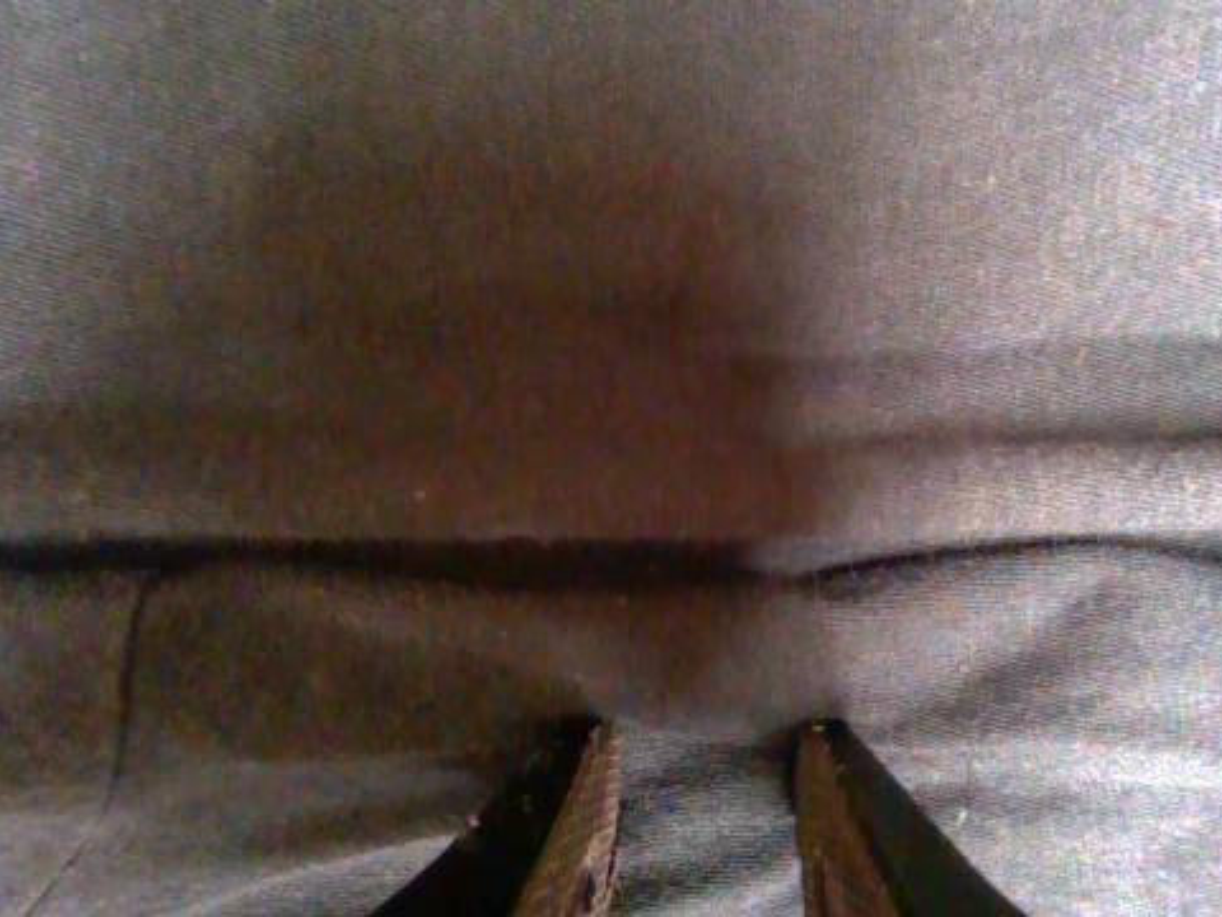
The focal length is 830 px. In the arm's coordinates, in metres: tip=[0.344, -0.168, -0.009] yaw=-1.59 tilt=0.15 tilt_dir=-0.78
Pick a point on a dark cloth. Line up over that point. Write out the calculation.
Dark cloth: pixel (711, 459)
Going straight down, the gripper lands at: (704, 750)
Gap right in the picture: about 0.000 m
Gap up in the picture: about 0.036 m
Picture right, in the arm's axes = (cos(yaw), sin(yaw)) = (cos(-1.59), sin(-1.59)) = (-0.019, -1.000)
Picture up, in the arm's axes = (-sin(yaw), cos(yaw)) = (1.000, -0.019)
Move = gap right * picture right + gap up * picture up = 0.000 * (-0.019, -1.000) + 0.036 * (1.000, -0.019) = (0.036, -0.001) m
Target = tip + move = (0.344, -0.168) + (0.036, -0.001) = (0.380, -0.169) m
Distance to move = sqrt(0.036^2 + (-0.001)^2) = 0.036 m
Lined up before moving (within 0.02 m)? 0.036 >= 0.02, so no
